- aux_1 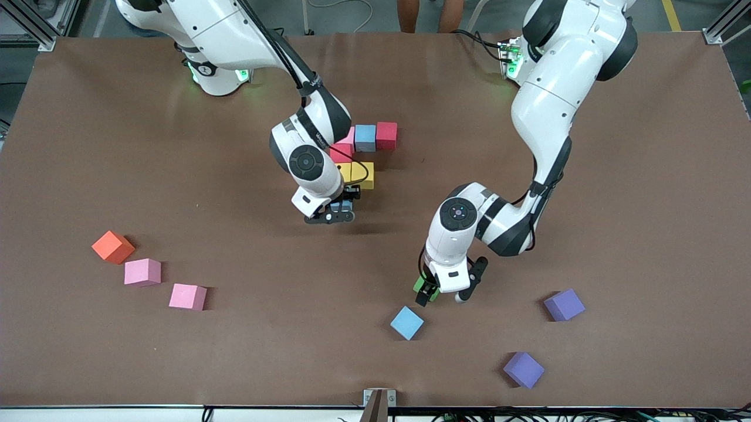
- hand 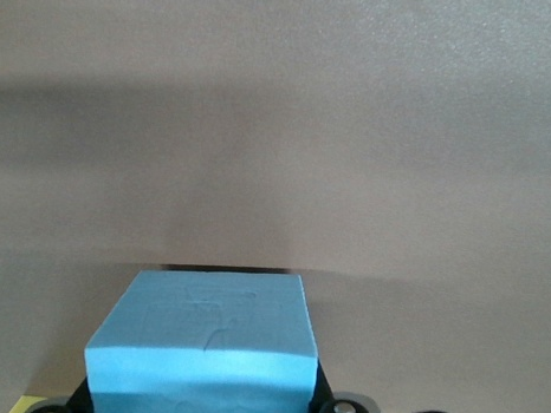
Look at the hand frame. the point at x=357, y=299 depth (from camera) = 0.19 metres.
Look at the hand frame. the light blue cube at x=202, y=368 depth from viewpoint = 0.11 metres.
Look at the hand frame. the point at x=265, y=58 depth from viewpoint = 0.16 metres.
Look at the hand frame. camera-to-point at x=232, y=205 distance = 0.17 metres.
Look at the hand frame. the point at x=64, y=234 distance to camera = 0.17 metres.
